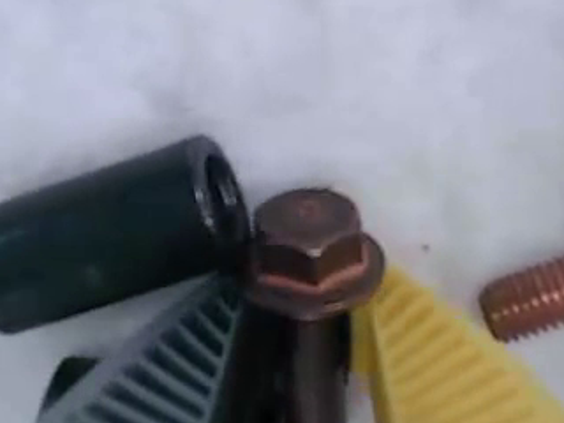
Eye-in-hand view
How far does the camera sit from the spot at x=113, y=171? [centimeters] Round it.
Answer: Approx. 11 cm.
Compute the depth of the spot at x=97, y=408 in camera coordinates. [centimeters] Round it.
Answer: Approx. 10 cm.
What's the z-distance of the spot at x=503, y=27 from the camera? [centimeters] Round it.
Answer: Approx. 10 cm.
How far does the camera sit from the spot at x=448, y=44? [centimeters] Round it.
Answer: Approx. 10 cm.
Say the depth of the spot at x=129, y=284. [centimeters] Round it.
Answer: Approx. 11 cm.
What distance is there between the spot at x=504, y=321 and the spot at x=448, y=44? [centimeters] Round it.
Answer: Approx. 4 cm.
